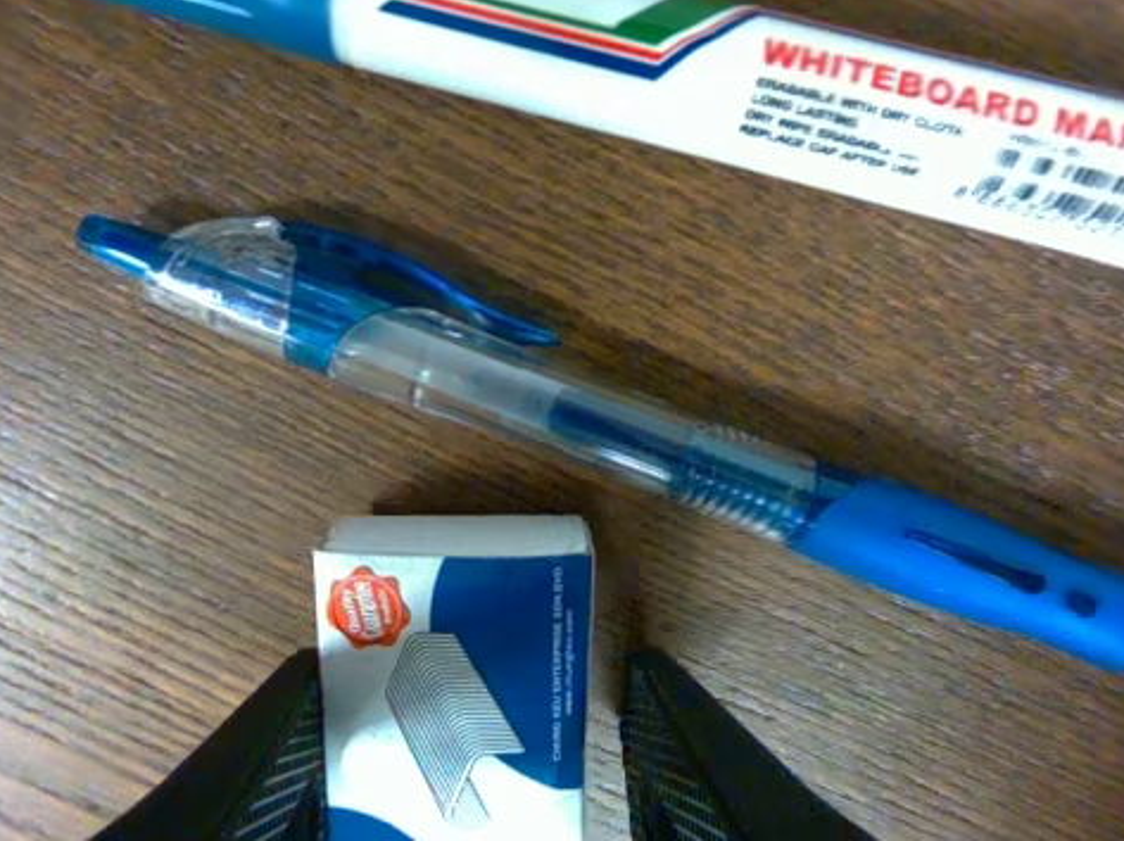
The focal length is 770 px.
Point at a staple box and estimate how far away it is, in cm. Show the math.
Location: (452, 664)
Edge pixels: (321, 678), (588, 678)
Span in pixels = 588 - 321 = 267 px
Actual span ≈ 2.9 cm
Distance from the camera = focal length × actual span / span in pixels = 770 × 2.9 / 267 = 8.4 cm
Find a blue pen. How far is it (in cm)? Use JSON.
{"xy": [630, 424], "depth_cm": 8.7}
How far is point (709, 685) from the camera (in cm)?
10.0
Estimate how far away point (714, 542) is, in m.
0.098
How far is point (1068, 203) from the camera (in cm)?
7.6
